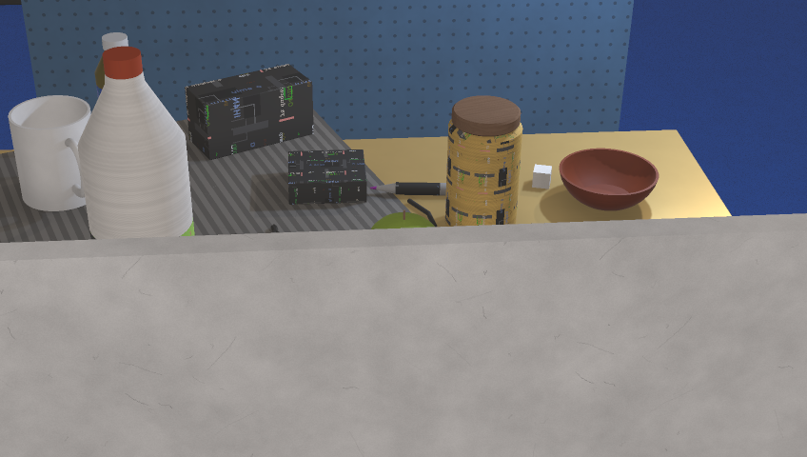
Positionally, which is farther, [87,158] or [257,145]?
[257,145]

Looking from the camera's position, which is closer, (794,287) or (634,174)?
(794,287)

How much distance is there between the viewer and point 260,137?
1475 mm

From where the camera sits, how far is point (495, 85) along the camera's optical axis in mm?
1804

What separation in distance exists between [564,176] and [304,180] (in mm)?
297

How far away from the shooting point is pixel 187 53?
173.3 cm

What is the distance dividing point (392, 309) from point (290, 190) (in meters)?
0.641

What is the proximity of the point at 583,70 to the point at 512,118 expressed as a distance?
1.988ft

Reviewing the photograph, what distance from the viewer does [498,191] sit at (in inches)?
49.70

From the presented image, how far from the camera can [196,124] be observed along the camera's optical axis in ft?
4.785

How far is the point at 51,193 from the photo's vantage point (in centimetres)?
133.0

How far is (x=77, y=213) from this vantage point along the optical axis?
4.391 feet

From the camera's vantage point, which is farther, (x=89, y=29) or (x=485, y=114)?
(x=89, y=29)

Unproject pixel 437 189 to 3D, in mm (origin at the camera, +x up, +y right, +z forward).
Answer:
(45, 39, 1375)

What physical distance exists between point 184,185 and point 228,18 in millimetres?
768

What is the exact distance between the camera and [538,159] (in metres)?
1.465

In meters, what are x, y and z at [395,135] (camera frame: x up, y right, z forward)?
(0.144, -0.013, 1.833)
